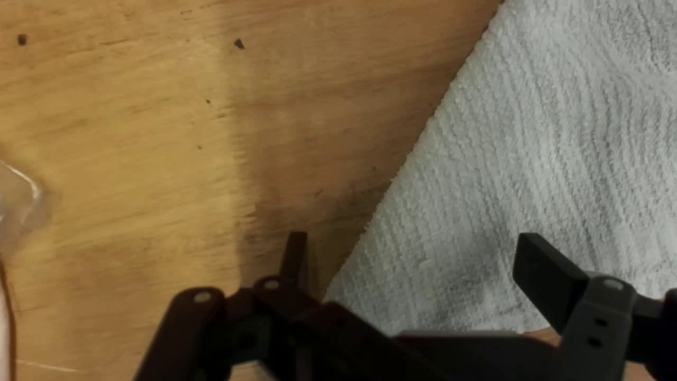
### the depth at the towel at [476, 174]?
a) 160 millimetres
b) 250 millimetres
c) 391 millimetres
a) 160 millimetres

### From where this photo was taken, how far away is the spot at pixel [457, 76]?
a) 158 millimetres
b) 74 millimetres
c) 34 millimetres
a) 158 millimetres

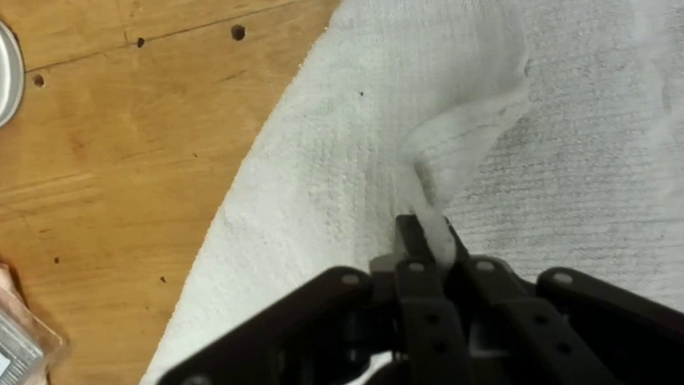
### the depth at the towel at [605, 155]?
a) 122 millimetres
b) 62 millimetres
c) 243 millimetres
c) 243 millimetres

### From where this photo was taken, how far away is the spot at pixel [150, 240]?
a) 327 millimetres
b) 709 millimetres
a) 327 millimetres

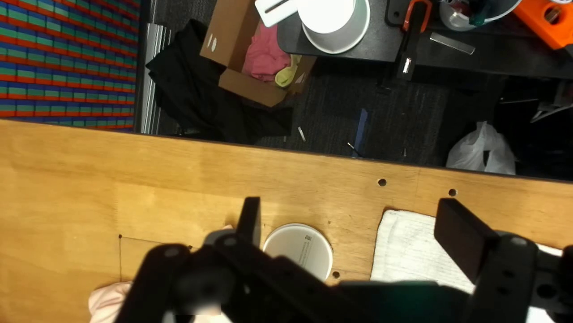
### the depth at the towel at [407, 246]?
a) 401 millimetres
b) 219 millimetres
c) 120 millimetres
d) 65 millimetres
a) 401 millimetres

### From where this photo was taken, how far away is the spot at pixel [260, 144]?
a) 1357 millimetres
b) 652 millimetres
a) 1357 millimetres

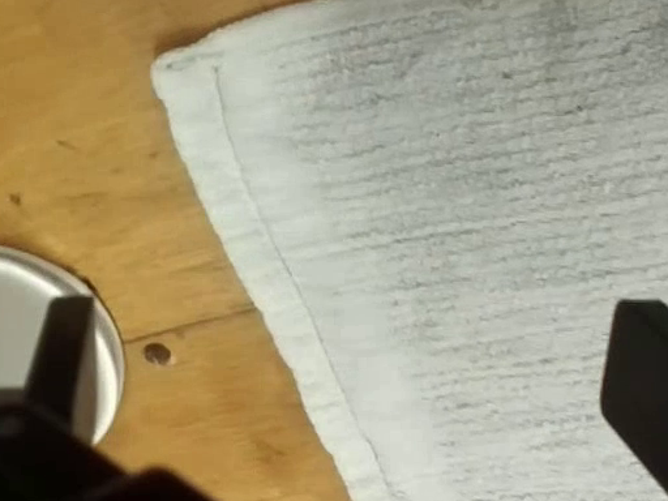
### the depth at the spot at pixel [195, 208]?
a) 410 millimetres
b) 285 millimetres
b) 285 millimetres

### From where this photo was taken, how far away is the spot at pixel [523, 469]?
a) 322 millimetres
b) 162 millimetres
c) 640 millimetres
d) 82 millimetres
a) 322 millimetres

